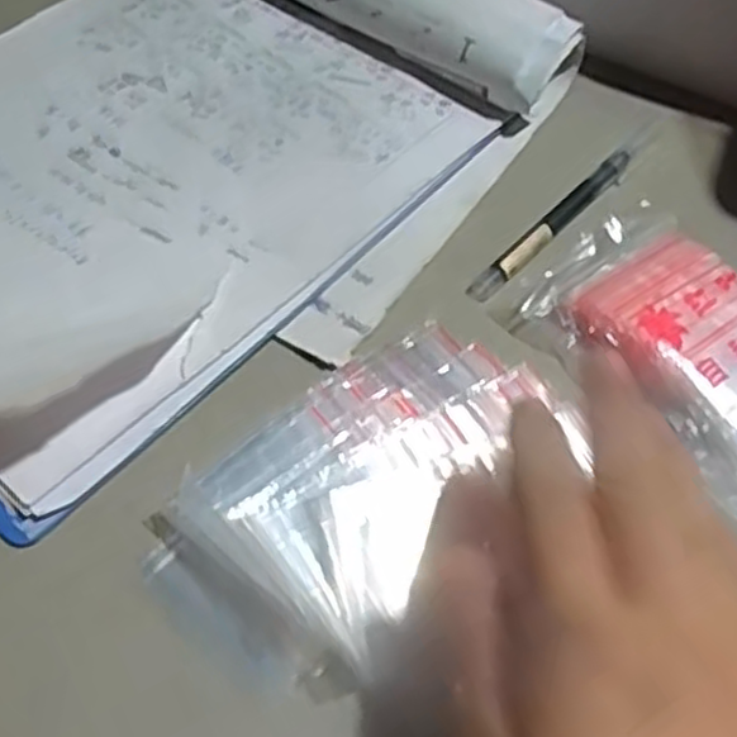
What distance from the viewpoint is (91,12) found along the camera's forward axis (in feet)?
1.457

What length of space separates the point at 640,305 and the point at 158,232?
0.636ft

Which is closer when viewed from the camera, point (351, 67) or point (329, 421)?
point (329, 421)

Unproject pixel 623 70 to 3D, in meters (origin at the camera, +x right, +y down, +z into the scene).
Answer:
(0.140, -0.165, 0.499)

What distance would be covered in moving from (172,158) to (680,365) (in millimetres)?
227

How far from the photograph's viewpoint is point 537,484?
0.251m

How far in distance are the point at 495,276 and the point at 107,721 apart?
225 mm

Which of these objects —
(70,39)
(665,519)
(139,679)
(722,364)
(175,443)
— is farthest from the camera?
(70,39)

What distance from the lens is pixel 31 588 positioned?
27.7cm

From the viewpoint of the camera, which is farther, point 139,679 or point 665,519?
point 139,679

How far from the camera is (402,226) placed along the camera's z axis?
15.07 inches

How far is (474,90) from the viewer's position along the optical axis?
416 mm

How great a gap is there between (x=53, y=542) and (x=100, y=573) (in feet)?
0.065

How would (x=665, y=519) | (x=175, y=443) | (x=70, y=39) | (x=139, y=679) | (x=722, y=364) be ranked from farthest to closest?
1. (x=70, y=39)
2. (x=722, y=364)
3. (x=175, y=443)
4. (x=139, y=679)
5. (x=665, y=519)

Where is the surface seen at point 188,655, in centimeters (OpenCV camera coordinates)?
(-5.6, 8.8, 27.3)

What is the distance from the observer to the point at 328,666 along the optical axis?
0.906ft

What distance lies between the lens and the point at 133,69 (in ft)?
1.378

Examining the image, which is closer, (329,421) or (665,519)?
(665,519)

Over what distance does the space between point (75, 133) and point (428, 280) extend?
173 mm

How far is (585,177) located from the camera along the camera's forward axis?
413 millimetres

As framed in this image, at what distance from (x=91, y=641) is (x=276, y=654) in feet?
0.186

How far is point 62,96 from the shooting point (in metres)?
0.403

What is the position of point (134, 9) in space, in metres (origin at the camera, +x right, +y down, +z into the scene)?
(-0.121, -0.185, 0.446)
